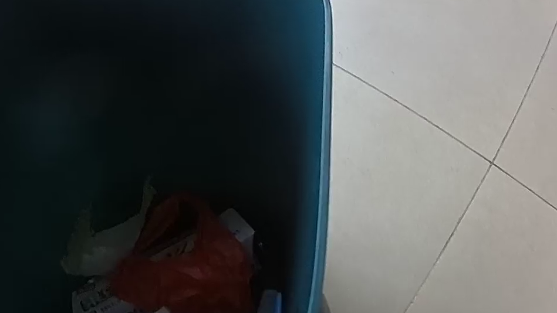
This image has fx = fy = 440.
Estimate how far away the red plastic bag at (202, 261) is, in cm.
32.7
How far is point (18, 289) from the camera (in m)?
0.22
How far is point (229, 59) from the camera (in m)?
0.21
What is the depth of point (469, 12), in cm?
59.9
